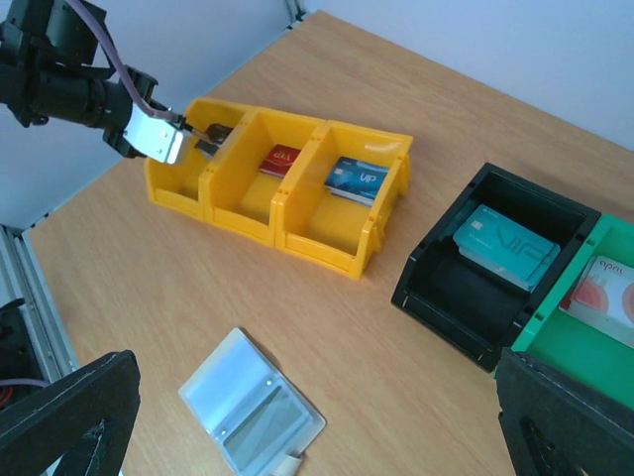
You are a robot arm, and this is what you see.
[request] If the teal card at pixel [505, 244] is nudged a bit to the left in the camera view, does the horizontal gap between it and the blue card at pixel [355, 178] shrink?
[reply] yes
[request] If the gripper must avoid moving toward the blue card at pixel [355, 178], should it shift left or right in the camera image?
[reply] left
[request] Which side edge, left or right, would the green bin at pixel [566, 346] leave the frame through if it took the shortest horizontal path out?
[reply] right
[request] Which of the image's two halves, right or left, should you print if you want the black bin at pixel [465, 298] in the print?
[reply] right
